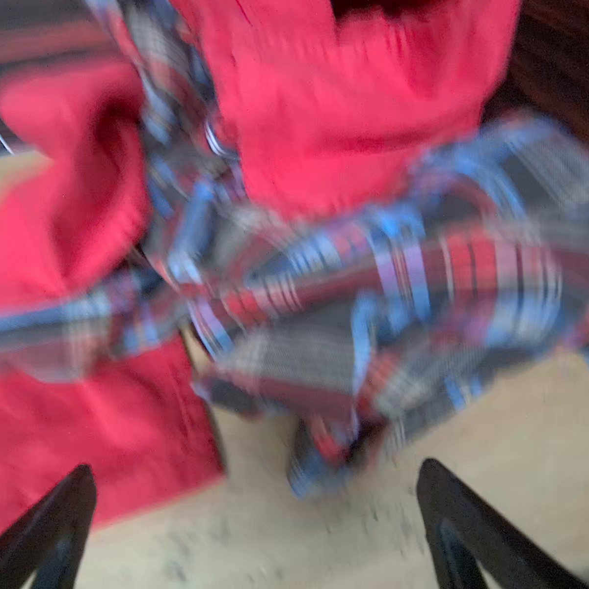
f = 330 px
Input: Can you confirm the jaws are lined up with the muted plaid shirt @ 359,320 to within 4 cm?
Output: Nope
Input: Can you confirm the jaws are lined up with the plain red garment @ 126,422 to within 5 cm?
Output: Nope
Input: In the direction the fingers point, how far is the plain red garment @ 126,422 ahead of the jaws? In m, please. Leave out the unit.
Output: 0.086
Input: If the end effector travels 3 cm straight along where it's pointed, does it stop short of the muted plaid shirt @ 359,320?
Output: Yep
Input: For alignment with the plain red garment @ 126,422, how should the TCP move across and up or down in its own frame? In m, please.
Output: left: 0.074 / down: 0.073
